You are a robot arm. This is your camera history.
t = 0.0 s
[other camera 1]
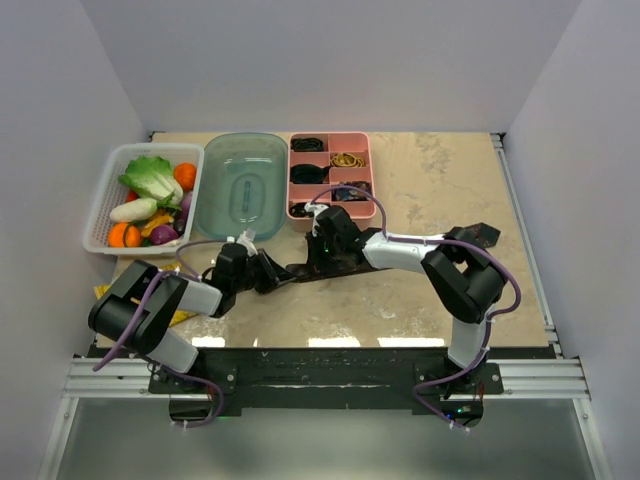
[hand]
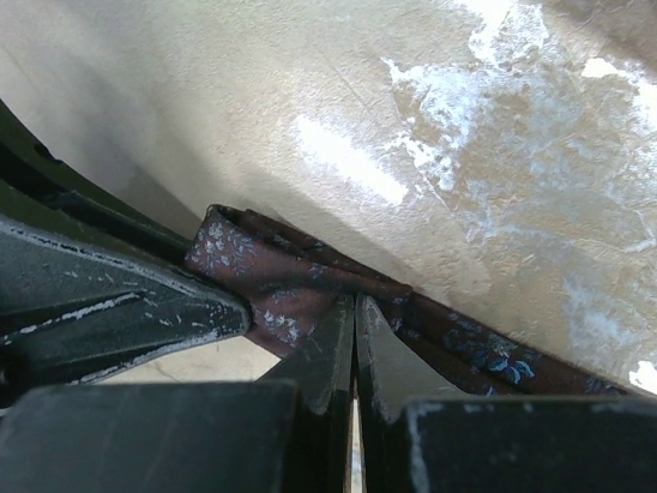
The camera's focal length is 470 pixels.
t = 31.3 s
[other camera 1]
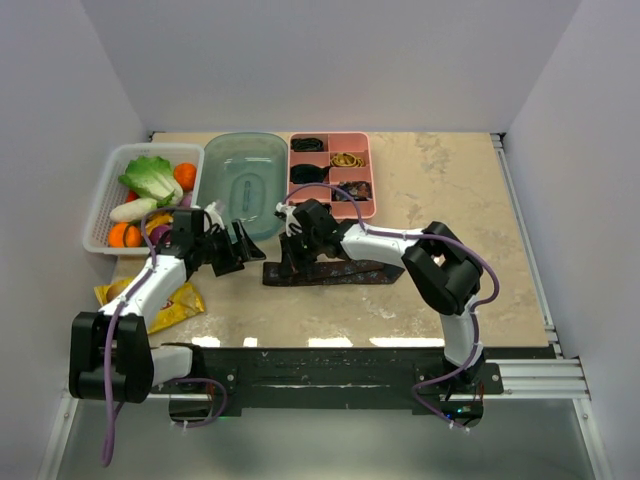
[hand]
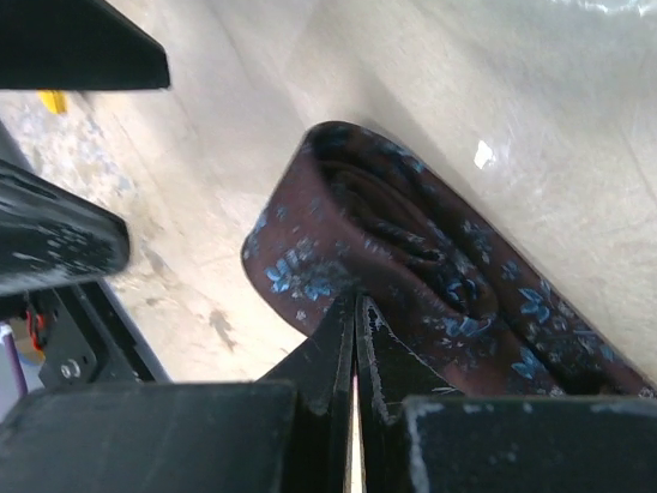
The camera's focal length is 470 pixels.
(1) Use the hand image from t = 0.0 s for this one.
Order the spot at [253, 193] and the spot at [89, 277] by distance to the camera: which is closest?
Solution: spot at [89, 277]
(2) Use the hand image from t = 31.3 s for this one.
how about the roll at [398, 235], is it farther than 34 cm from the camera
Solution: no
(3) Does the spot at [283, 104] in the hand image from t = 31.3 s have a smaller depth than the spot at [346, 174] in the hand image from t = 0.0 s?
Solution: no
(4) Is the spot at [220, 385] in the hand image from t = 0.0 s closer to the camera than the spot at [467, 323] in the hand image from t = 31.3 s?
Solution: yes
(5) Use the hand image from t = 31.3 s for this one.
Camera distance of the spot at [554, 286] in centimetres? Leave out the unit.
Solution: 14.1
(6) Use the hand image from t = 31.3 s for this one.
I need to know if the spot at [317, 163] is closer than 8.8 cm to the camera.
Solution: no
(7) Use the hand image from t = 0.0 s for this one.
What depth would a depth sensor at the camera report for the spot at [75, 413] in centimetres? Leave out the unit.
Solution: 3.4
